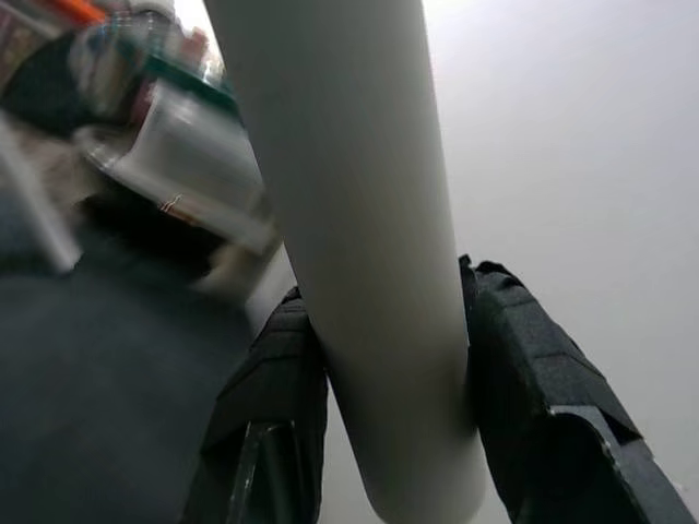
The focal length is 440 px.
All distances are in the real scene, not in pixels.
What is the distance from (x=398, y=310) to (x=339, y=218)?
1.7cm

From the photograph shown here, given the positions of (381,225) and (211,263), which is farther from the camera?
(211,263)

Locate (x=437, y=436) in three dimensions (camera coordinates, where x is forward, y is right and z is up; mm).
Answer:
(79, 16, -33)

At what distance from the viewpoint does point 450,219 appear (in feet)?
0.231

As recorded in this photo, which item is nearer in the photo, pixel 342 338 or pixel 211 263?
pixel 342 338

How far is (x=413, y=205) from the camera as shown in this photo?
0.209ft

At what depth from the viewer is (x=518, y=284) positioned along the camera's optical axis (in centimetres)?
8.3

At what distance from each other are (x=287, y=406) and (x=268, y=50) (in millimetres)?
49

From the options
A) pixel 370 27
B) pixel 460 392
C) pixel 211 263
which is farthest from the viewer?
pixel 211 263

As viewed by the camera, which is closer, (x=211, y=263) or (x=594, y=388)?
(x=594, y=388)

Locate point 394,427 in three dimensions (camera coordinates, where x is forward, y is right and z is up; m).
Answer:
(0.078, 0.008, -0.031)

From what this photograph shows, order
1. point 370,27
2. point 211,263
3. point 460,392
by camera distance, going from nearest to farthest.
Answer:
point 370,27
point 460,392
point 211,263

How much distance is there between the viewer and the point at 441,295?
7.0 cm

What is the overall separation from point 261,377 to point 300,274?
0.056 feet

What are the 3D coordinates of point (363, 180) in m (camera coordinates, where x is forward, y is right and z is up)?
(0.061, 0.002, 0.010)

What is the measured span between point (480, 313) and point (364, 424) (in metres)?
0.029

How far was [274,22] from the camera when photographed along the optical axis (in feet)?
0.185

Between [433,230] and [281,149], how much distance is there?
25mm

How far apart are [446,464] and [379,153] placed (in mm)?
59

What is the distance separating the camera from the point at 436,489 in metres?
0.085

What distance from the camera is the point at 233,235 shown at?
0.840 m

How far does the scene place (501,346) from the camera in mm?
69

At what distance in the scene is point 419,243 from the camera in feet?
0.216
